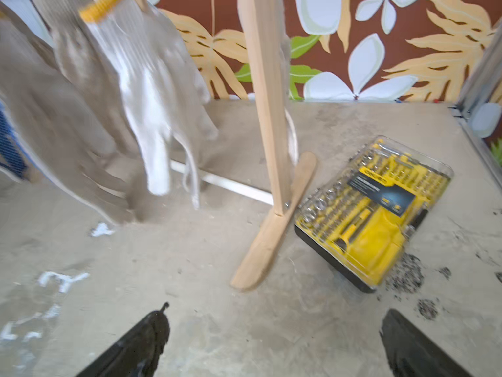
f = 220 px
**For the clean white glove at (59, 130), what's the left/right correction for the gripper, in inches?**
9.1 inches to the left.

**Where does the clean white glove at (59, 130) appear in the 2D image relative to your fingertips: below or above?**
In the 2D image, the clean white glove at (59, 130) is above the fingertips.

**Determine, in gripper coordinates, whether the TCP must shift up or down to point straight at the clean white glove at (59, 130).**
It's up in the gripper's frame.

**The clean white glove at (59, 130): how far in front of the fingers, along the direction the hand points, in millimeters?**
Around 178 millimeters forward.

